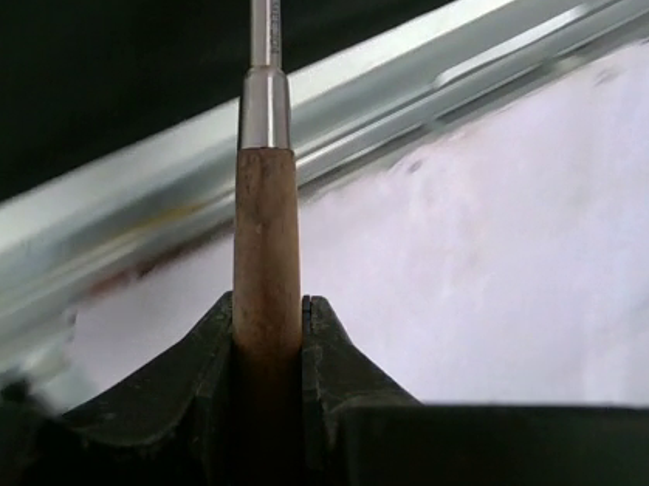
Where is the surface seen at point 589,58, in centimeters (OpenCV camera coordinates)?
(11.6, -8.1, 26.9)

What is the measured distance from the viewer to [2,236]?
20.5 centimetres

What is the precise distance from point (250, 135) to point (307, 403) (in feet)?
0.155

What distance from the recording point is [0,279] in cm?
21.4

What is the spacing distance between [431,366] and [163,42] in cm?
25.4

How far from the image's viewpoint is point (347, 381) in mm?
91

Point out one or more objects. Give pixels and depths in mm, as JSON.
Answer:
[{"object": "spatula", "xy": [267, 211], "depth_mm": 103}]

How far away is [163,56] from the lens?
184 millimetres

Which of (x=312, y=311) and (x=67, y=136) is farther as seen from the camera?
(x=67, y=136)

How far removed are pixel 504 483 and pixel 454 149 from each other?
24.7cm

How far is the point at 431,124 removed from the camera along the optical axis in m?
0.255

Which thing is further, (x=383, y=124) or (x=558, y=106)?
(x=558, y=106)

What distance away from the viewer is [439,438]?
33 millimetres

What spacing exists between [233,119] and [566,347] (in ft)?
1.034

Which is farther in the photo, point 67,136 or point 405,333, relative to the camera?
point 405,333

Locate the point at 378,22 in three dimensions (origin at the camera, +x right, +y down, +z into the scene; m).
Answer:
(0.019, -0.076, 0.210)

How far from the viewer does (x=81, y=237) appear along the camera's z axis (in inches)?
8.58

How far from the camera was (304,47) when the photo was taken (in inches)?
7.98
